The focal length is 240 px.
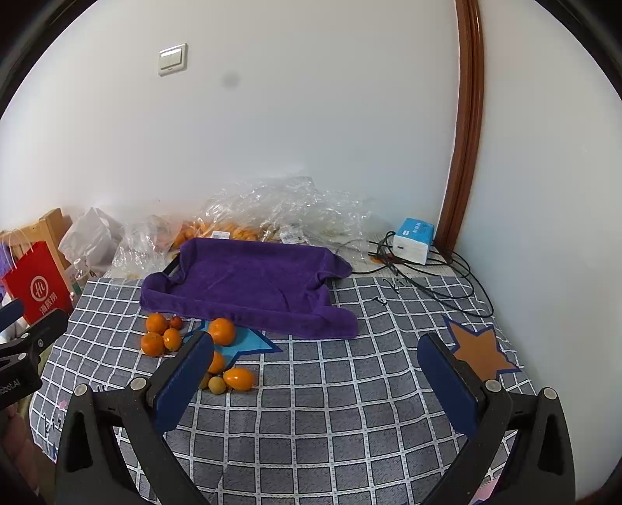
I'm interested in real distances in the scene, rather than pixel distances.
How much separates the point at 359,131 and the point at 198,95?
1.417 ft

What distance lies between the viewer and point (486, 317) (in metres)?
0.398

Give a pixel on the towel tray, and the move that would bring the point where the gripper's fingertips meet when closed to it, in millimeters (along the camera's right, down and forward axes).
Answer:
(248, 279), offset (-132, -7, 331)

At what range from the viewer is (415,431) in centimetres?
22.5

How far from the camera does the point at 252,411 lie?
0.251 metres

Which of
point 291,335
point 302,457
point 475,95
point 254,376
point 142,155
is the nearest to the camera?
point 302,457

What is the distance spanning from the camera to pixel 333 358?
1.082 ft

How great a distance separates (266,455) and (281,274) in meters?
0.341

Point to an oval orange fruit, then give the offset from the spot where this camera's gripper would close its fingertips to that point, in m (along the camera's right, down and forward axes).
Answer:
[238, 379], offset (-0.099, 0.108, 0.137)

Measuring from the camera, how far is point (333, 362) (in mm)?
323

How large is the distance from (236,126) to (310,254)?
379 millimetres

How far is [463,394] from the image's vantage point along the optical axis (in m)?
0.063

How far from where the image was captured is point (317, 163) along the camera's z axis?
580 millimetres

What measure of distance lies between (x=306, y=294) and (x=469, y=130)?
607 millimetres

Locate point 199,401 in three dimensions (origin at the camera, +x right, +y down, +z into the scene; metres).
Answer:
(-0.153, 0.181, 0.251)

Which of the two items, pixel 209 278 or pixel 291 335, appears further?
pixel 209 278

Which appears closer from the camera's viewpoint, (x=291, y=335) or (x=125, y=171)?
(x=291, y=335)

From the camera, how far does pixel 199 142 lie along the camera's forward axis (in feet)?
1.713

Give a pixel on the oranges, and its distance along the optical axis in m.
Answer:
(222, 331), 0.323 m

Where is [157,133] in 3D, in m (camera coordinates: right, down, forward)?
(-0.442, -0.367, 0.486)
